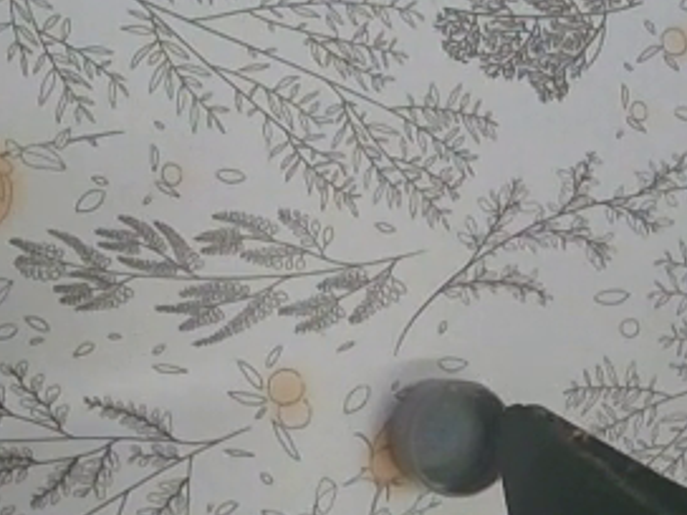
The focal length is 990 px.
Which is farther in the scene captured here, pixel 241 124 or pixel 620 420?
pixel 620 420

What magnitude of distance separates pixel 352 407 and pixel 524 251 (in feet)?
0.232

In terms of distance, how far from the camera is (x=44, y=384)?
26.0 centimetres

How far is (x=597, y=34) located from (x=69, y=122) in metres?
0.163

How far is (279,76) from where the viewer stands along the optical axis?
0.284 metres

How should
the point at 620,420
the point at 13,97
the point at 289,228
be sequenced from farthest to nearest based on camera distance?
the point at 620,420 > the point at 289,228 > the point at 13,97

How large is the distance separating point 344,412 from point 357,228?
5.3cm

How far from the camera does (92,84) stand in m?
0.268

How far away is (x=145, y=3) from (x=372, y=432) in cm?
13.7

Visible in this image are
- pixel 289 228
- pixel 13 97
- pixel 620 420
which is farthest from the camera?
pixel 620 420

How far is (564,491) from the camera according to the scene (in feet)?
0.404

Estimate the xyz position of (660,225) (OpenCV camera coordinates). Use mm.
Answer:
(97, -9, 318)

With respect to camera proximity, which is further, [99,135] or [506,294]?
[506,294]

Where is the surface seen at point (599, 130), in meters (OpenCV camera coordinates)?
(0.078, -0.039, 0.314)

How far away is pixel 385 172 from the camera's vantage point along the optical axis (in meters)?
0.292

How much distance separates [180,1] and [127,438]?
4.81 inches

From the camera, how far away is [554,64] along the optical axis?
12.21 inches

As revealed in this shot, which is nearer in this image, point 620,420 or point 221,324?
point 221,324

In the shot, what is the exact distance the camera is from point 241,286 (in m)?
0.277

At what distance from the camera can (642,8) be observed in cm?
32.0

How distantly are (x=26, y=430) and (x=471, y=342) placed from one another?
13.0 centimetres

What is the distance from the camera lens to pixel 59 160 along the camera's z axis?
26.5 centimetres

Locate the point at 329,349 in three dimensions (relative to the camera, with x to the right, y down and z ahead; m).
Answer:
(-0.004, 0.027, 0.284)
